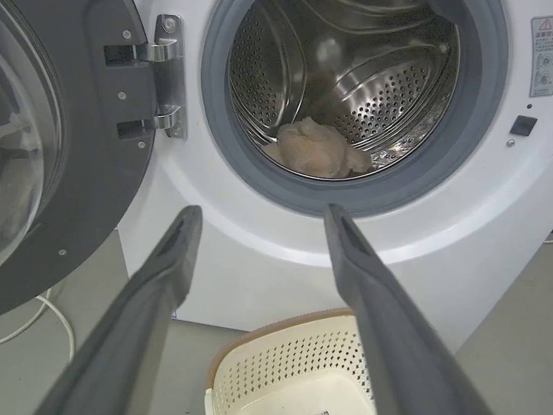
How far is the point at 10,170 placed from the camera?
0.218m

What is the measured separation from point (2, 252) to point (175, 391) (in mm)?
396

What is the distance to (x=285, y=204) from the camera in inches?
17.37

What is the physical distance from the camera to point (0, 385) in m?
0.499

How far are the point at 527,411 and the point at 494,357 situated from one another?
10.7cm

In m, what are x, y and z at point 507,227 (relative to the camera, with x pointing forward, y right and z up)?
(0.397, 0.303, -0.026)

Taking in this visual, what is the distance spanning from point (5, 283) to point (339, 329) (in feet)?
1.526

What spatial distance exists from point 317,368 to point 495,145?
45.7 centimetres

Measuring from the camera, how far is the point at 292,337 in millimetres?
495

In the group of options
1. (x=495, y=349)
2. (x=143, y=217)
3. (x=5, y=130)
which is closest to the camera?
(x=5, y=130)

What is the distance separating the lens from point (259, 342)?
0.466 m

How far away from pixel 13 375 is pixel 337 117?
82.8cm

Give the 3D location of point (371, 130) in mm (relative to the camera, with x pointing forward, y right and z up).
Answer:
(741, 230, 189)

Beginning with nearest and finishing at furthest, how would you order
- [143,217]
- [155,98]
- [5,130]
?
1. [5,130]
2. [155,98]
3. [143,217]

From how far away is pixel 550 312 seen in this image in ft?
2.436

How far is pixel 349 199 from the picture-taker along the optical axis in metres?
0.435

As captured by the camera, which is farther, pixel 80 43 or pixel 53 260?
pixel 53 260

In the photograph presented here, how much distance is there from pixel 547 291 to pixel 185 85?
1.014m

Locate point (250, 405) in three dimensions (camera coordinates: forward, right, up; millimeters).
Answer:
(512, -45, -330)

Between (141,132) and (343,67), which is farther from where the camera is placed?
(343,67)

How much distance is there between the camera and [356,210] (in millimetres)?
431

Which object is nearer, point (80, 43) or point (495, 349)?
point (80, 43)

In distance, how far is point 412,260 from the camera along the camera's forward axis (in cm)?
44.5
